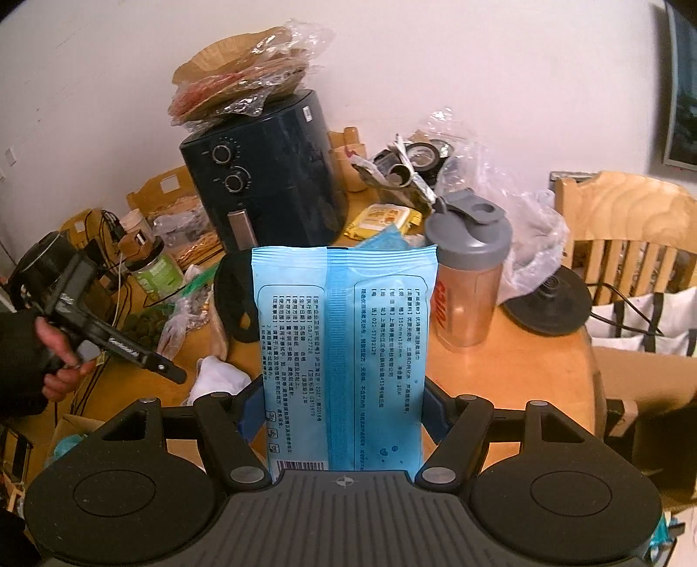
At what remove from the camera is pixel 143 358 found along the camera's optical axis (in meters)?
0.28

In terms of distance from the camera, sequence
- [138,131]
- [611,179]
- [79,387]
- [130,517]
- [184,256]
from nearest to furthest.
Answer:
[130,517], [611,179], [79,387], [184,256], [138,131]

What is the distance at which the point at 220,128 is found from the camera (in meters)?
0.43

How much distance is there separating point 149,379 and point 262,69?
1.660ft

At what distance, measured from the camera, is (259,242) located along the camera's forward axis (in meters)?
0.54

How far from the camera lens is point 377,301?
0.391 feet

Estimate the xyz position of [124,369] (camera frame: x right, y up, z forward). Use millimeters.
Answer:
(-403, -122, 493)

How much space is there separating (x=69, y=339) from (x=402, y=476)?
0.35 meters

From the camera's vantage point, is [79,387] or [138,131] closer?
[79,387]

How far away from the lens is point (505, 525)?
0.142 feet

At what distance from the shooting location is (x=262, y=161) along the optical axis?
45.2 cm

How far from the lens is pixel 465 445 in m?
0.07

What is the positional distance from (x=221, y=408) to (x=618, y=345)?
21.02 inches

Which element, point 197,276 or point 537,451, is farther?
point 197,276

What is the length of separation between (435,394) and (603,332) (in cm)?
51.2

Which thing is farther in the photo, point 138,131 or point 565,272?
point 138,131

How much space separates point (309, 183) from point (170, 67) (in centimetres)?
61.9

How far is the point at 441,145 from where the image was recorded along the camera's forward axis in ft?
1.85

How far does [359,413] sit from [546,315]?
1.188 feet

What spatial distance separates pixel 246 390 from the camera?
0.383ft

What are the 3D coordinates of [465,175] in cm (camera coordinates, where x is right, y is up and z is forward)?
(18.4, 19.3, 44.7)

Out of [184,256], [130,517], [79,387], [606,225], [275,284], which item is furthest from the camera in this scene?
[184,256]

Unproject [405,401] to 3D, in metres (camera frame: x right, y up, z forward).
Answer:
(0.024, -0.038, 0.121)
